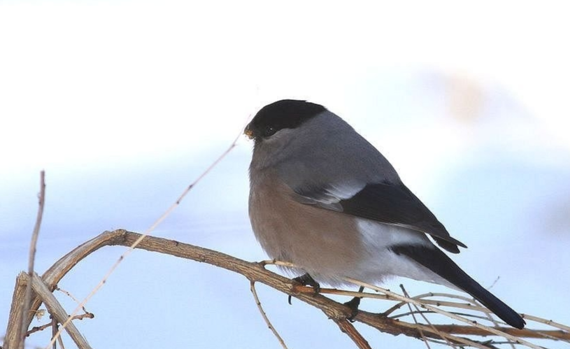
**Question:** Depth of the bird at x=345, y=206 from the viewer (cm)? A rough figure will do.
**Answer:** Roughly 44 cm from the viewpoint.

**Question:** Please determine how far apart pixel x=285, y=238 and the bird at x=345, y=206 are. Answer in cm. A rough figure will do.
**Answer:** About 3 cm, straight-line.

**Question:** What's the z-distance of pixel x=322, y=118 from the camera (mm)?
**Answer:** I'd say 505 mm.

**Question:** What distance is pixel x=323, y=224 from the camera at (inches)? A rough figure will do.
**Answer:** The camera is 17 in from pixel x=323, y=224.

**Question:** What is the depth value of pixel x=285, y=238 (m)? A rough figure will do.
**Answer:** 0.44 m or so.

